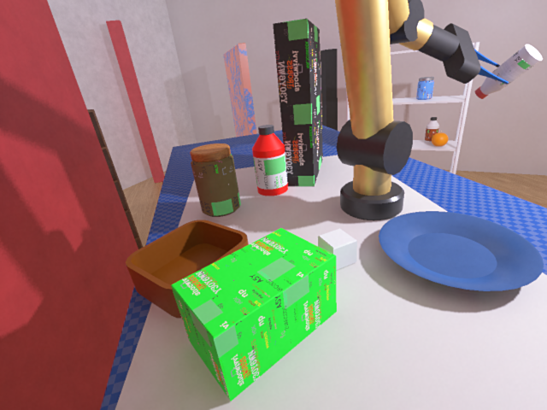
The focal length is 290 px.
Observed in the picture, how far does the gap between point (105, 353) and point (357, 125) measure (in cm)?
83.8

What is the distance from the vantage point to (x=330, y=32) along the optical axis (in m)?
2.364

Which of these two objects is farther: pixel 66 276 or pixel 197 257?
pixel 66 276

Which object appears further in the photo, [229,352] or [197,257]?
[197,257]

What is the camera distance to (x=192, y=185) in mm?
672

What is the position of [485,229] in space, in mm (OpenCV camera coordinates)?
(275, 32, 371)

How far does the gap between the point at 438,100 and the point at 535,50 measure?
2.518ft

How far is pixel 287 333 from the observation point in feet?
0.806

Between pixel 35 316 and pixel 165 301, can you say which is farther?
pixel 35 316

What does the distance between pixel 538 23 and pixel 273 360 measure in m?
2.617

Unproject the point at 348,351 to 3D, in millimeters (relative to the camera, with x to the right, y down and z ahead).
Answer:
(66, 128, 251)

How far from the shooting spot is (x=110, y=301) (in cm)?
85.3

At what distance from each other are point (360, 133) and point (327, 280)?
239 mm

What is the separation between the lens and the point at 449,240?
374mm

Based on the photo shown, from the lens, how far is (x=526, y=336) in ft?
0.809

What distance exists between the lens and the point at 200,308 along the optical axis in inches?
8.55

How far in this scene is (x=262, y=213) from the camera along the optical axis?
19.88 inches
